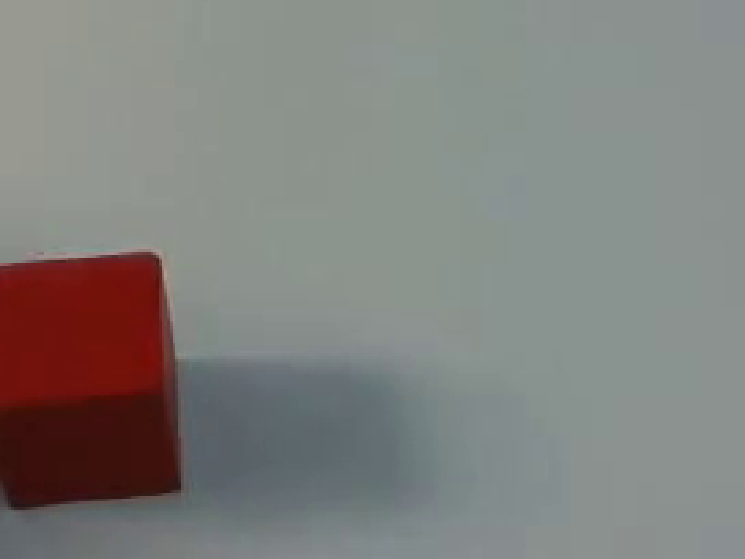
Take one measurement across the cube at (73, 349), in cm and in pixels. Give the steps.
Actual size ~ 6.6 cm
Opposite edges: (66, 261), (86, 499)
Size in pixels = sqrt((86 - 66)**2 + (499 - 261)**2) = 239 px
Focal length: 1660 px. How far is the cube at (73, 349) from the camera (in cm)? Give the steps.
Distance from the camera = focal length * actual size / size in pixels = 1660 * 6.6 / 239 = 45.8 cm
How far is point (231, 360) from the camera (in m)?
0.498
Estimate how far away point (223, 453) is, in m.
0.476
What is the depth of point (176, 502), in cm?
46.6
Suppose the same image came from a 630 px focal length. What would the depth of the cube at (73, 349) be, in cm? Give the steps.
Distance from the camera = focal length * actual size / size in pixels = 630 * 6.6 / 239 = 17.4 cm
